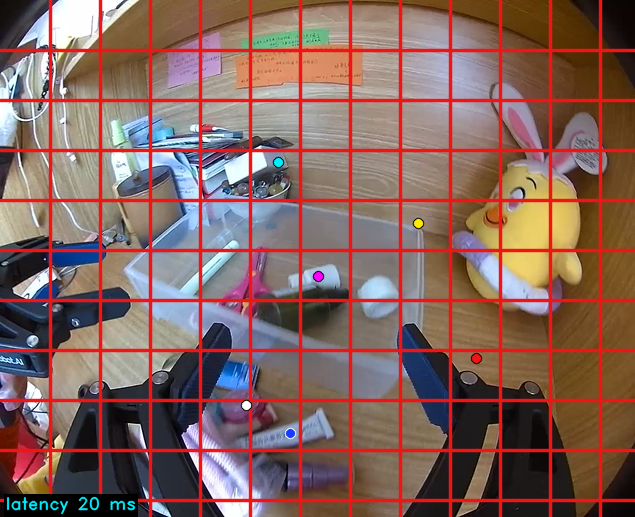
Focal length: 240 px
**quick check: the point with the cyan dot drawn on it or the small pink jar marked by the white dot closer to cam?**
small pink jar marked by the white dot

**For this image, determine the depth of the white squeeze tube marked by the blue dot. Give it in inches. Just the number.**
5.8

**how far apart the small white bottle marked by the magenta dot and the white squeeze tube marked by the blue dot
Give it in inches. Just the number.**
6.0

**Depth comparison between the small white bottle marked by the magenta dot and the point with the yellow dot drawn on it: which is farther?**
point with the yellow dot drawn on it

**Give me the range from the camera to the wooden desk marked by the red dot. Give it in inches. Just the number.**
7.7

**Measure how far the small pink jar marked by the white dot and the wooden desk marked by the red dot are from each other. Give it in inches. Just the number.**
8.7

